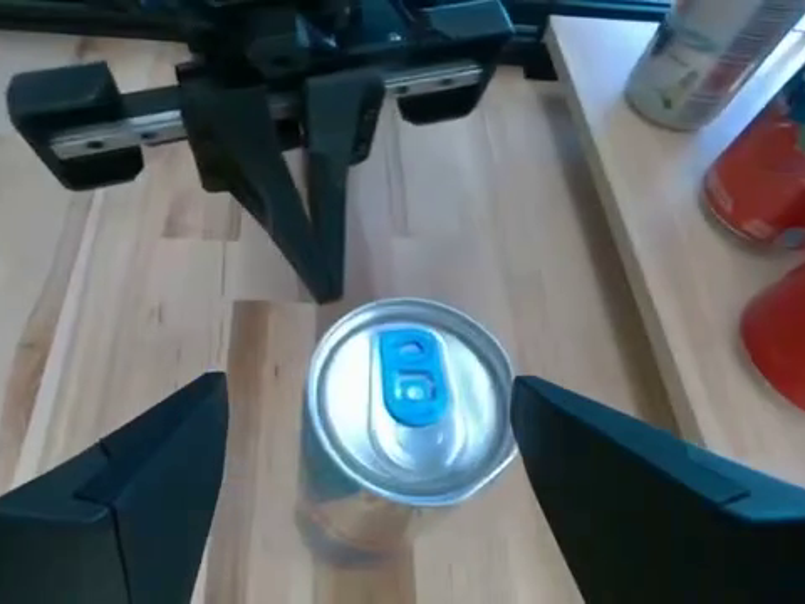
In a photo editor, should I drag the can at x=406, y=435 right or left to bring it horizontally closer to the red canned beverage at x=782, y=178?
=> right
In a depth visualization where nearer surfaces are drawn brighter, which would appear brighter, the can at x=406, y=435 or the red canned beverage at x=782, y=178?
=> the can
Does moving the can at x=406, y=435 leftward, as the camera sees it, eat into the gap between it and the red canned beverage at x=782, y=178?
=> no
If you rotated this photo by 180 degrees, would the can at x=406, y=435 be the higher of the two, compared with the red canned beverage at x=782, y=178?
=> yes
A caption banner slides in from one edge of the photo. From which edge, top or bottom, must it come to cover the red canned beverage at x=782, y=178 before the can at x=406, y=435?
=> top
